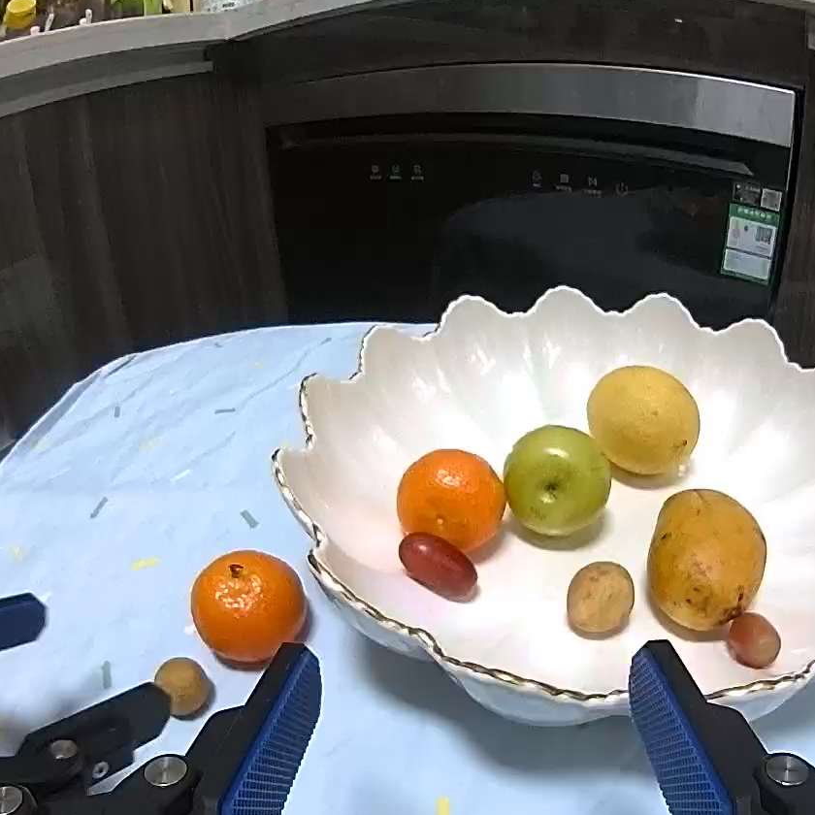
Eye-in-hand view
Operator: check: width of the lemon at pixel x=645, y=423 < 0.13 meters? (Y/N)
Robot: Y.
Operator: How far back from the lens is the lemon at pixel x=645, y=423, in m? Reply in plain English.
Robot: About 0.270 meters from the camera.
